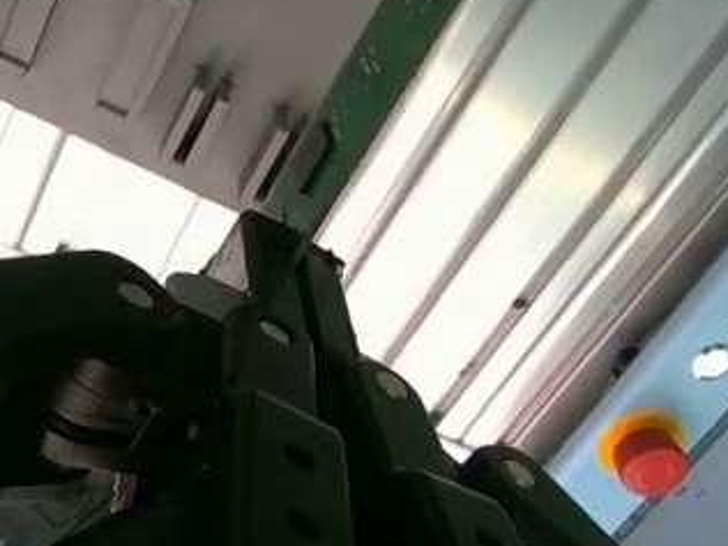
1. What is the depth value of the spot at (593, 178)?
About 41.0 cm.
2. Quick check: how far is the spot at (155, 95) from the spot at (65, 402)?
About 27.4 cm.
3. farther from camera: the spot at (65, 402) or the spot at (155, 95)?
The spot at (155, 95).
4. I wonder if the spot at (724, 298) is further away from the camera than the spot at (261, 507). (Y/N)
Y.
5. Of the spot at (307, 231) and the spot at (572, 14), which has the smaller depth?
The spot at (307, 231).
